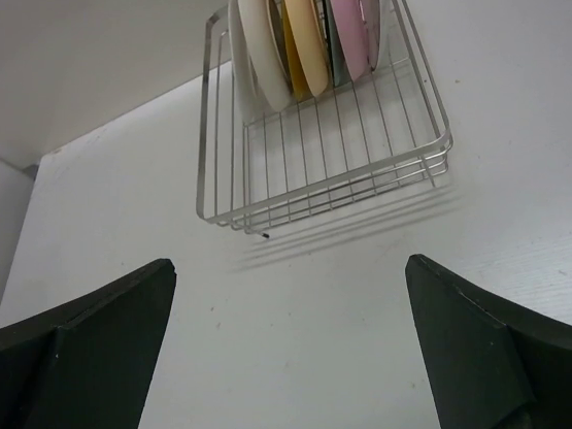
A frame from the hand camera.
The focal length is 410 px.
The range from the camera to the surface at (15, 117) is 35.3 in.
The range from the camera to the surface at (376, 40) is 18.9 in.
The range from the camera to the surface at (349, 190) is 21.3 in.
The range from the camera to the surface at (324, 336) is 18.8 in.
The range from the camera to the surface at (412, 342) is 16.8 in.
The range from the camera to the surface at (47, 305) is 29.8 in.
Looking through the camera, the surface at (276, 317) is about 20.4 in away.
